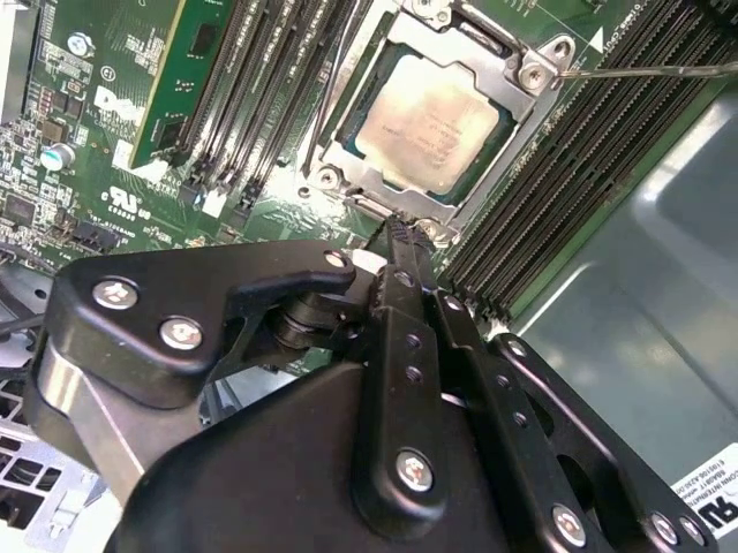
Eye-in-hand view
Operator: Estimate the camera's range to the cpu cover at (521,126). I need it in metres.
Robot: about 0.173 m
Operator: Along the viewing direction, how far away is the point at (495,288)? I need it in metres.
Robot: about 0.212 m
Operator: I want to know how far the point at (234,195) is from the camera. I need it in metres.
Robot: about 0.178 m
